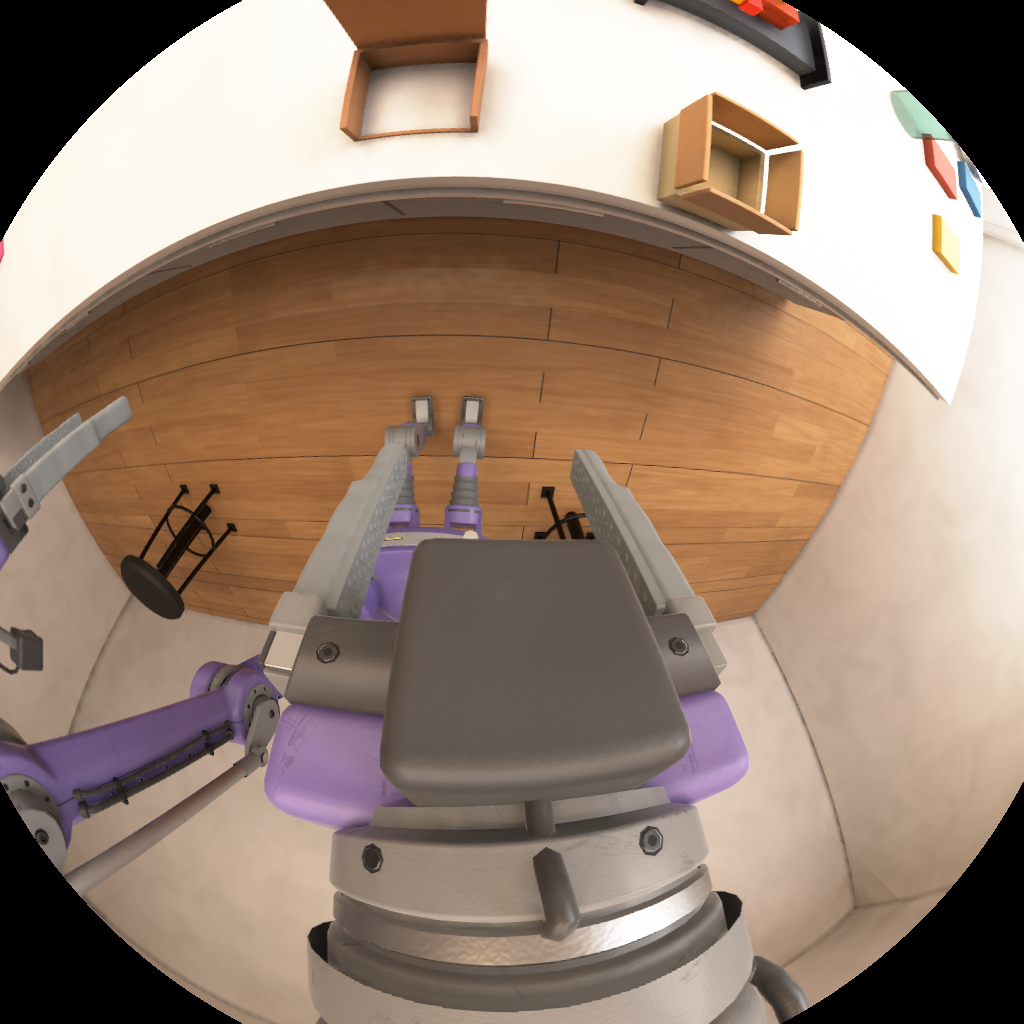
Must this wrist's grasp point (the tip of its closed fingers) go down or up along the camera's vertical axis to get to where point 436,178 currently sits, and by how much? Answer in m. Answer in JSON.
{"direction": "up", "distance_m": 0.341}

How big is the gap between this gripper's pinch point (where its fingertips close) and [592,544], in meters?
0.12

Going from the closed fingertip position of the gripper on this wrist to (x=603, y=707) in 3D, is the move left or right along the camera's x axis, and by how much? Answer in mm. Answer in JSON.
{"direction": "right", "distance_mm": 20}

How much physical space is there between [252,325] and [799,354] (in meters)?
2.50

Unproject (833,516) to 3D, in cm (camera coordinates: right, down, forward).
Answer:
(242.6, 3.4, 183.9)

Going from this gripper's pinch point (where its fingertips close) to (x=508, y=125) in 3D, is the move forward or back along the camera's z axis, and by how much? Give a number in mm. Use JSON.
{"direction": "forward", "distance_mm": 42}

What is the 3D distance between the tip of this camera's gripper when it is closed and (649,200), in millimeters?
392

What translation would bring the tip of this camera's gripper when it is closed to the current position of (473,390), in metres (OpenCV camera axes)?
(-0.140, -0.450, 1.135)

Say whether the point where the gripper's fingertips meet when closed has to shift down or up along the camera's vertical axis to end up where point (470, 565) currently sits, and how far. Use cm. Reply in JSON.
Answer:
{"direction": "down", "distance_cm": 3.2}

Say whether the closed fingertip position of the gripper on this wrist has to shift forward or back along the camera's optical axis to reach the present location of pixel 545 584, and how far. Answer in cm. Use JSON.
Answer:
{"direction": "back", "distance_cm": 12.2}

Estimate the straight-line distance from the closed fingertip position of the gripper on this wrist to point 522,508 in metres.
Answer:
1.52

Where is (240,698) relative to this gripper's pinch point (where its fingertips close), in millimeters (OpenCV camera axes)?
(-281, 225, 89)

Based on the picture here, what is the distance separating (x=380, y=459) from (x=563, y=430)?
1365 mm

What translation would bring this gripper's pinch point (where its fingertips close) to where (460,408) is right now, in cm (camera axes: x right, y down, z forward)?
(-19.6, -38.9, 117.8)

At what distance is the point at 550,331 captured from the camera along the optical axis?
3.849ft

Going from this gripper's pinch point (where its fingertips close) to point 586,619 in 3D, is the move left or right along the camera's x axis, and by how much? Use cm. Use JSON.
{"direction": "right", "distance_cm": 1.9}

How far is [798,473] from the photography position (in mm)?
1666

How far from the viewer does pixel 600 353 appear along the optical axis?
123.4 cm

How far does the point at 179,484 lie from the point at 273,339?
117.7 centimetres

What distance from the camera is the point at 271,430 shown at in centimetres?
129.7
